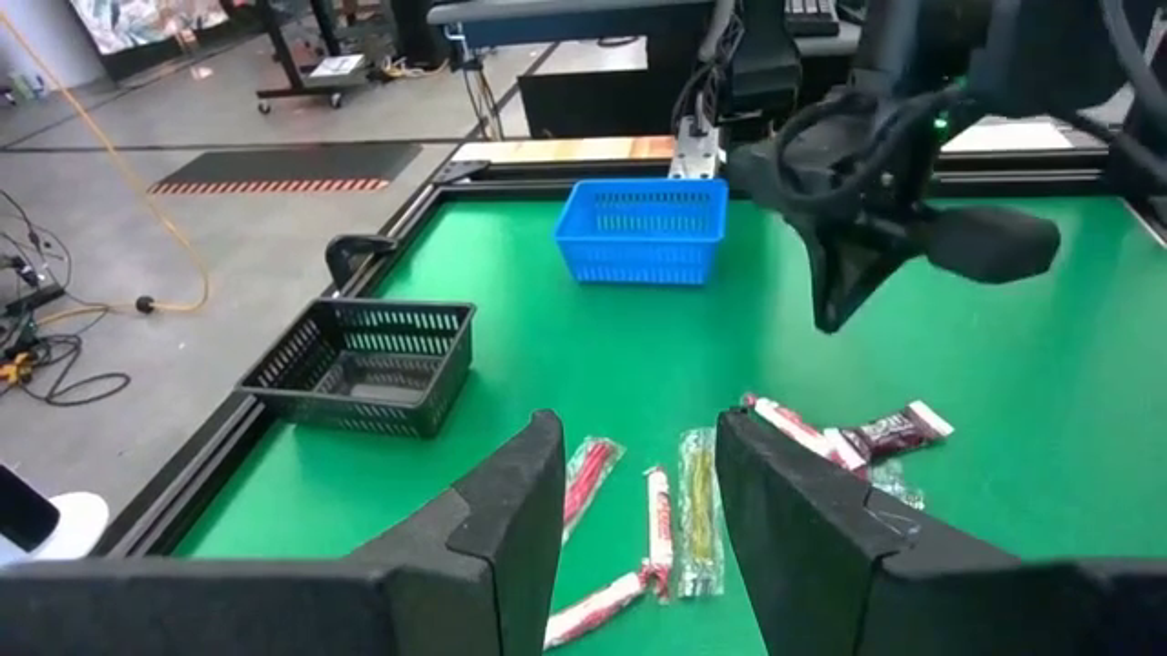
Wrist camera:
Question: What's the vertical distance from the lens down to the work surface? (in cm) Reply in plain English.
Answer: It's 32.8 centimeters up.

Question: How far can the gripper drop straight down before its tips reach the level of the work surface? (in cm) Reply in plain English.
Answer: The tips are 24.1 centimeters up.

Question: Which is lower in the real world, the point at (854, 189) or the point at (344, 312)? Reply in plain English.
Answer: The point at (344, 312) is lower.

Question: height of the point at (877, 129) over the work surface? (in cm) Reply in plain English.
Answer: It's 19.5 centimeters up.

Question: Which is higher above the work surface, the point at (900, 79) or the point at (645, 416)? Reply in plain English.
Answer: The point at (900, 79) is higher.

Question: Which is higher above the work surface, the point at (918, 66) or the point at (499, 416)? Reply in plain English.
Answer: It's the point at (918, 66).

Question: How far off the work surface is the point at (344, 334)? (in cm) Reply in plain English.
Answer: It's 2.0 centimeters up.

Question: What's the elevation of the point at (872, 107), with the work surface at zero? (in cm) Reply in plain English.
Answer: It's 19.9 centimeters up.

